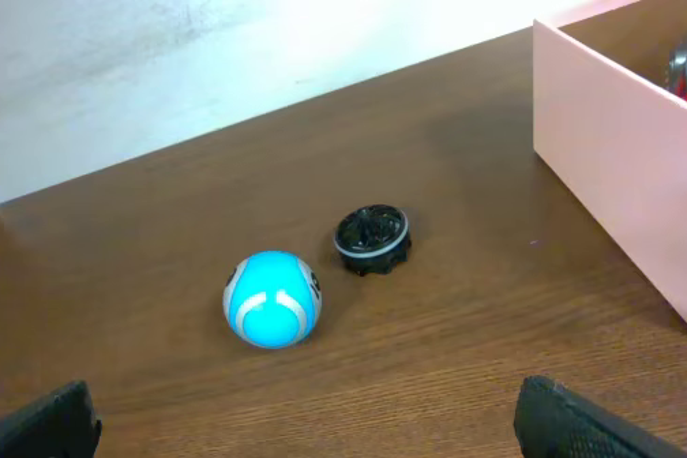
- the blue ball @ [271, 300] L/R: left
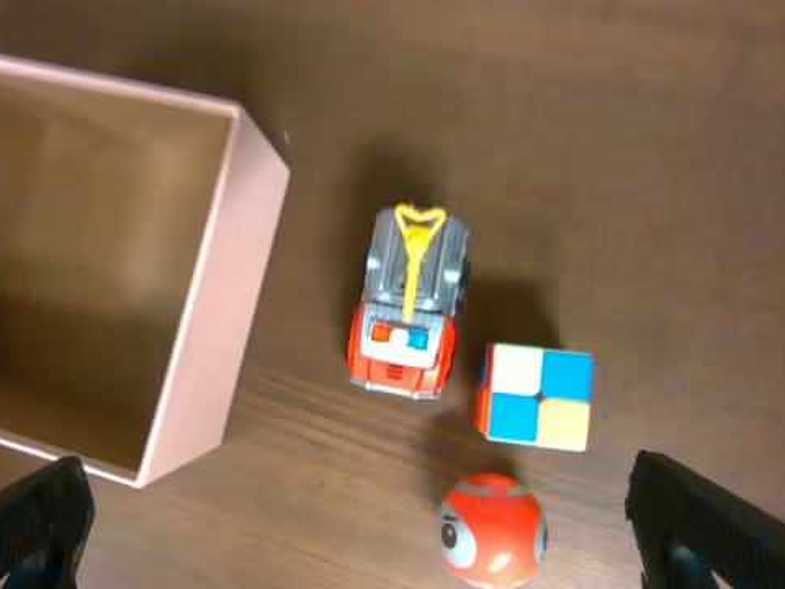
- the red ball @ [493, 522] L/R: right
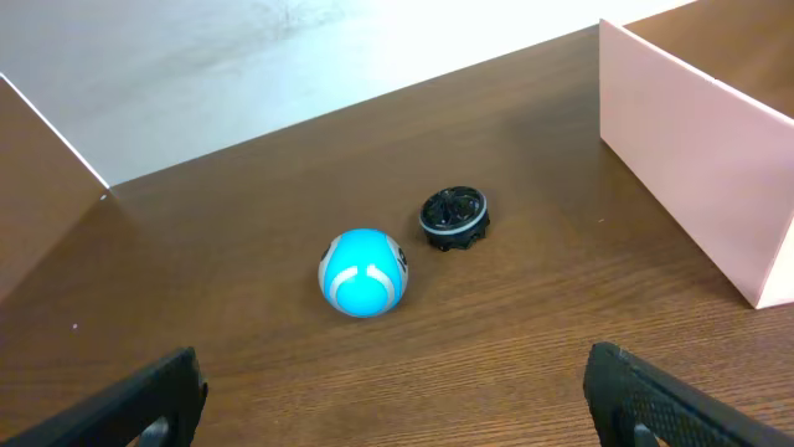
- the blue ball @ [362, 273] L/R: left
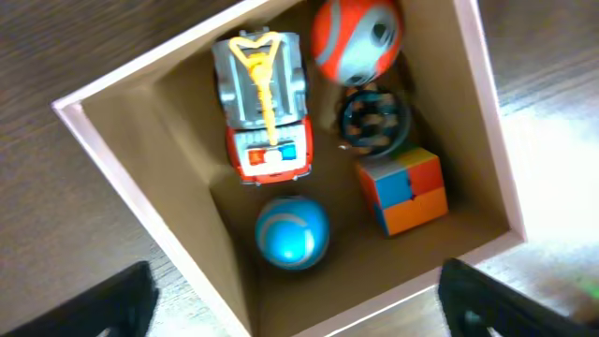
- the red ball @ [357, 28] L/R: right
